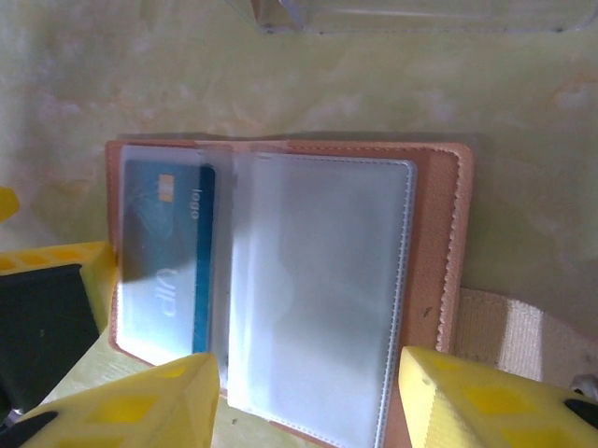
I want to know how far the open tan leather card holder near (439, 233) is from the camera. (Unit: centimetres) Tell me briefly. Answer: Somewhere near 11 centimeters.
Does the camera see the spot at (276, 63) at a greater distance than the blue plastic card near (163, 261)? (yes/no) Answer: No.
Distance from camera: which is greater, the spot at (195, 190) or the spot at (506, 168)? Answer in a sentence. Answer: The spot at (195, 190) lies farther out.
What's the depth of the spot at (93, 419) in this frame, in centimetres? Answer in a sentence. Answer: I'd estimate 6 centimeters.
Please determine whether the spot at (321, 208) is closer to the camera than the spot at (128, 276). (yes/no) Answer: Yes.
Give me the range from the camera to the spot at (75, 86). (Unit: centimetres) Tell me briefly. Answer: Depth: 19 centimeters.
